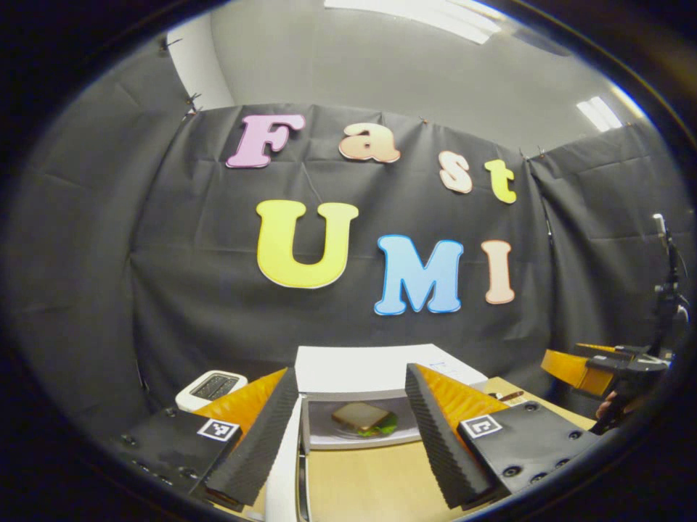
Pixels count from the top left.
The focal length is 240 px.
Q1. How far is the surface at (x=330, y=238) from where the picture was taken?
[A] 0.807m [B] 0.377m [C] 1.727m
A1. [A] 0.807m

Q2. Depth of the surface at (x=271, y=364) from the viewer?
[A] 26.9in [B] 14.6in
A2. [A] 26.9in

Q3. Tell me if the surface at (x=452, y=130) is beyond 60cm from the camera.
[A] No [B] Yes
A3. [B] Yes

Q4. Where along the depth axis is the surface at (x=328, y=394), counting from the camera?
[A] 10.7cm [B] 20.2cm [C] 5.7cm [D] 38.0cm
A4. [D] 38.0cm

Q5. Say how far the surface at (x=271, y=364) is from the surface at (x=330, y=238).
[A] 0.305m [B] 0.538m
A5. [B] 0.538m

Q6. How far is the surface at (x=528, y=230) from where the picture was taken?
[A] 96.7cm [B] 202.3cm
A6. [A] 96.7cm

